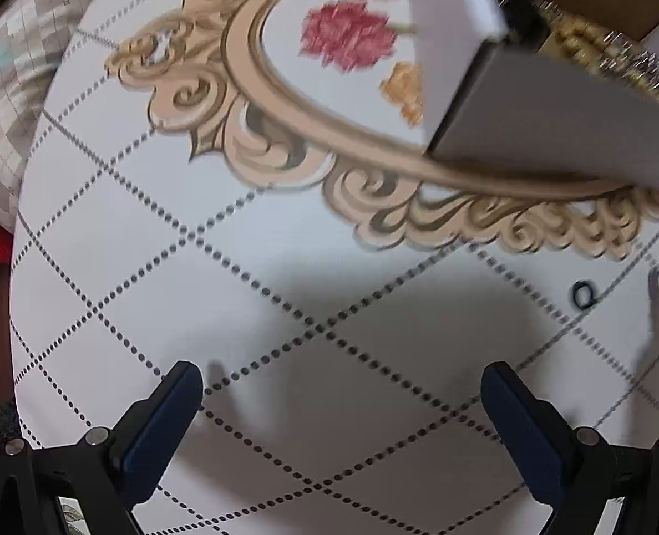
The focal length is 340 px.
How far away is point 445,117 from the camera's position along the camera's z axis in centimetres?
9.6

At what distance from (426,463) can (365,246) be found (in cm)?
9.2

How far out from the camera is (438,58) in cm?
9.4

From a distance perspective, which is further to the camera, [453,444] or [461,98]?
[453,444]

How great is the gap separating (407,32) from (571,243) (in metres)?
0.122

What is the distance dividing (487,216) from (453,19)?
0.251ft

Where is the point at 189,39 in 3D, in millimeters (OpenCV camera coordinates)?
(-73, -117, 136)

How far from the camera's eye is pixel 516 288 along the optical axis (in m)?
0.121

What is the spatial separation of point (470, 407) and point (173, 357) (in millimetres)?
122

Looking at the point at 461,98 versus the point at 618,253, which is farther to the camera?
the point at 618,253

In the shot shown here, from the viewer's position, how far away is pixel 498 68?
0.063 metres

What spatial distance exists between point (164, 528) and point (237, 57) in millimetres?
240

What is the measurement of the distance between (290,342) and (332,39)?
133 mm

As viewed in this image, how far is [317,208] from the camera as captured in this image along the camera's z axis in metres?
0.127

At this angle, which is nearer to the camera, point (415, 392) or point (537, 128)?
point (537, 128)

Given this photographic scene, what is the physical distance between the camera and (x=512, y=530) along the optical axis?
0.113 meters

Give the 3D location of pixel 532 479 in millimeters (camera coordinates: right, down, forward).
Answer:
(54, 57, 66)

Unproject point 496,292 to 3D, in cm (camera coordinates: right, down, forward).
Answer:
(6.5, 1.0, 12.1)

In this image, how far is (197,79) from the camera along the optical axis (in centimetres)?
13.4

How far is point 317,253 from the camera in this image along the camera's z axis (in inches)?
4.97

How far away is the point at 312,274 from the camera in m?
0.126
